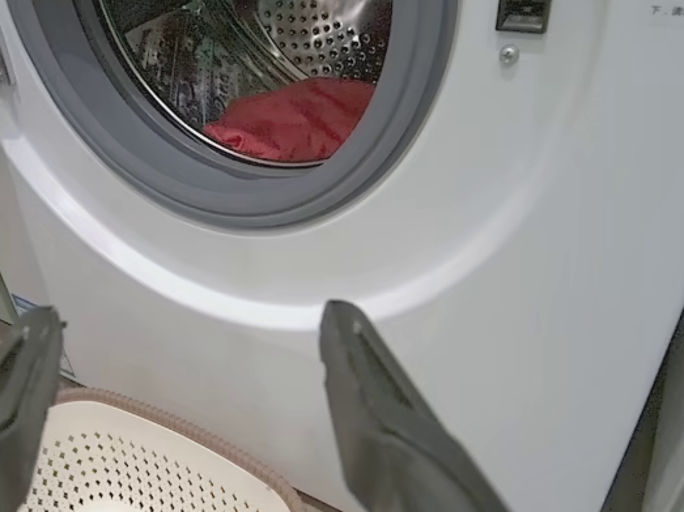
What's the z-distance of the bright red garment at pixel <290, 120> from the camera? 61.0 cm
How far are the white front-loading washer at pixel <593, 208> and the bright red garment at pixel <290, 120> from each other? 33.0 cm
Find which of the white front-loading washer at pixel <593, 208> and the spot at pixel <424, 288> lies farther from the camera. the spot at pixel <424, 288>
